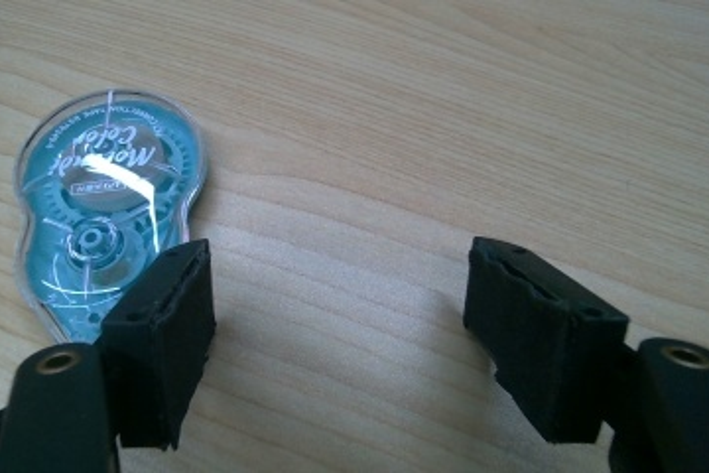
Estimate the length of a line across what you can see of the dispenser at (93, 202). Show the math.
Real size: about 6.3 cm
Endpoints: (19, 281), (182, 111)
Size in the image = sqrt((182 - 19)^2 + (281 - 111)^2) = 236 px
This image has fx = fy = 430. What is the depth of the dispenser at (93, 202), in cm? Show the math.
Depth = focal length * real size / size in the image = 430 * 6.3 / 236 = 11.5 cm
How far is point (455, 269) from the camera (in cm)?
11.8
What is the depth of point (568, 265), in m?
0.12
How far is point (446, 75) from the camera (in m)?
0.16
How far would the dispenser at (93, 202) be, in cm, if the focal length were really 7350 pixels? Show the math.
Depth = focal length * real size / size in the image = 7350 * 6.3 / 236 = 196.2 cm
